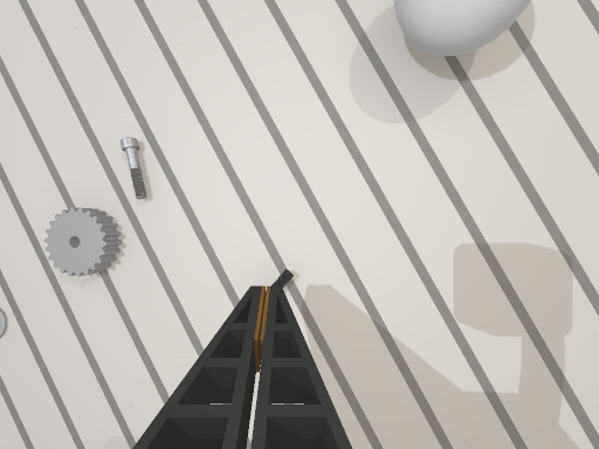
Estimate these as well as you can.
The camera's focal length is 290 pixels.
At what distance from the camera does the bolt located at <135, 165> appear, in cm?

16.8 cm or so.

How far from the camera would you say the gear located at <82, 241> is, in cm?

I'd estimate 16.7 cm.

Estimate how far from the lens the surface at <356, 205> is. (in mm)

Close to 159 mm.

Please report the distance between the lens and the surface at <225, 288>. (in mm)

About 169 mm.

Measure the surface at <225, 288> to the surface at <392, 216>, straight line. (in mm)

It comes to 103 mm.

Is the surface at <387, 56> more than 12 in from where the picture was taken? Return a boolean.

False

